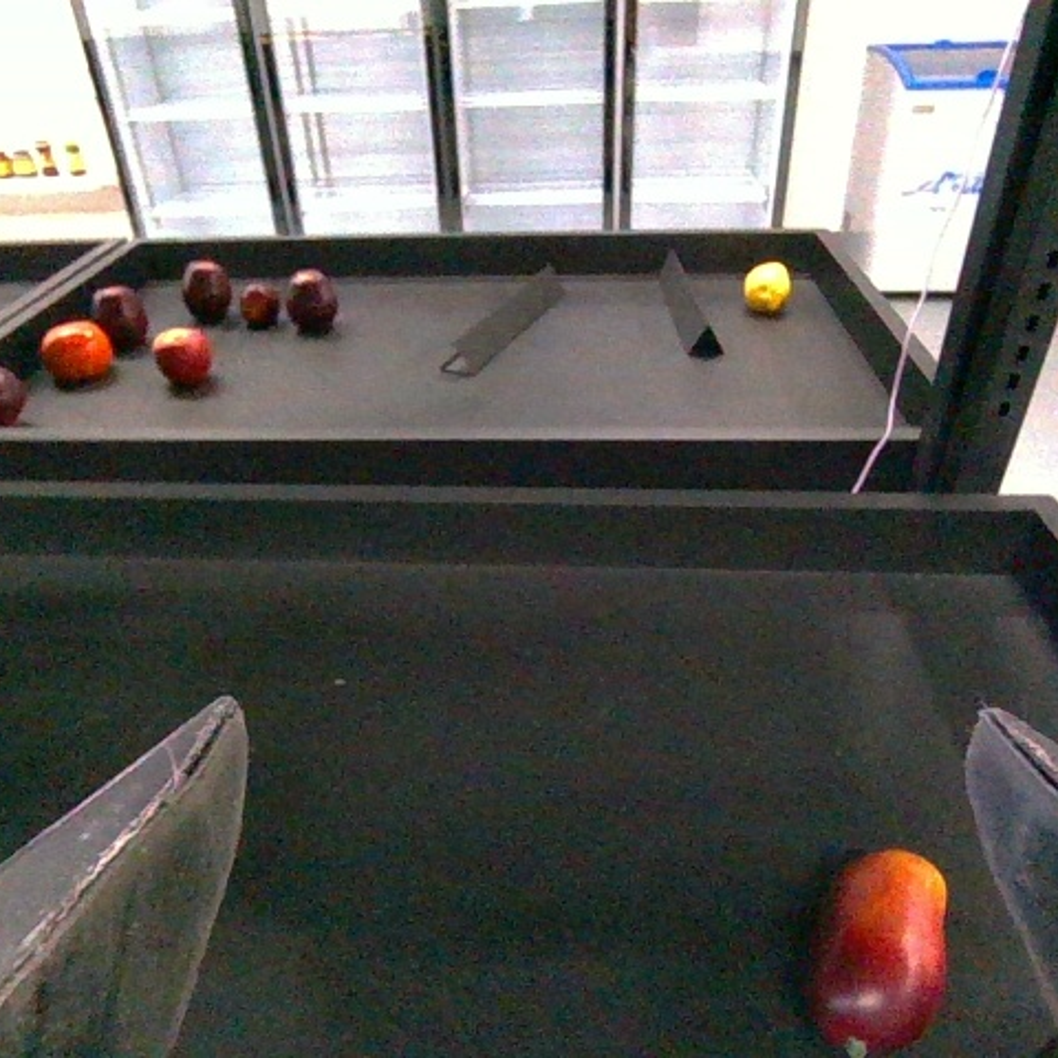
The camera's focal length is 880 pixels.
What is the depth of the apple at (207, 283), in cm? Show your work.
Actual size ≈ 9.4 cm
Edges: (207, 261), (207, 322)
Size in pixels = 322 - 261 = 61 px
Distance = focal length · actual size / size in pixels = 880 · 9.4 / 61 = 135.6 cm
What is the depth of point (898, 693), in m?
0.675
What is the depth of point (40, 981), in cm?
6.4
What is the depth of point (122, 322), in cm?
126.2
